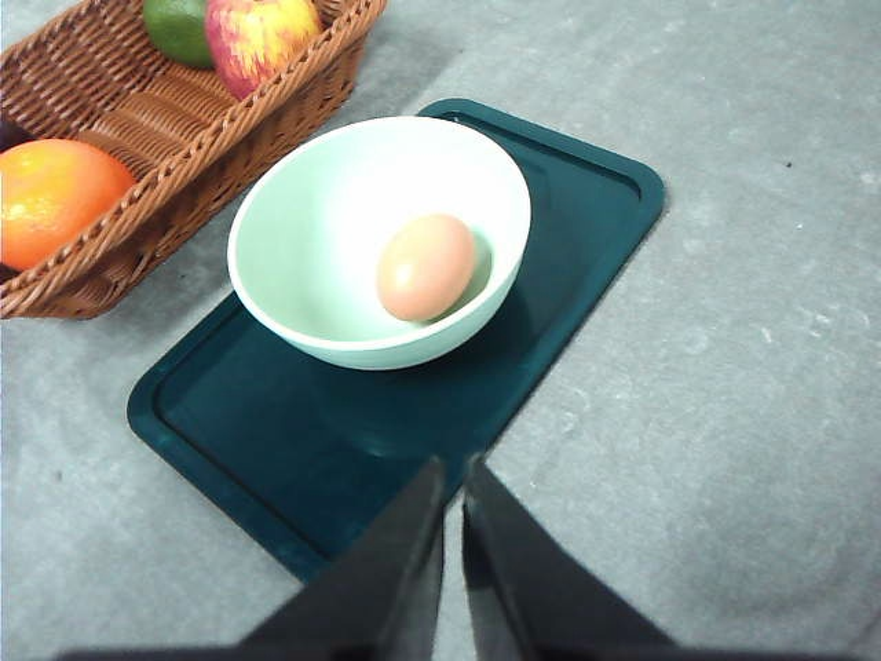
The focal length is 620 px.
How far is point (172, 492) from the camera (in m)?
0.284
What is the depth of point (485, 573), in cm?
8.9
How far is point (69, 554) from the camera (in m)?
0.275
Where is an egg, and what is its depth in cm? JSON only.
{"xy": [424, 266], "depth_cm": 27.7}
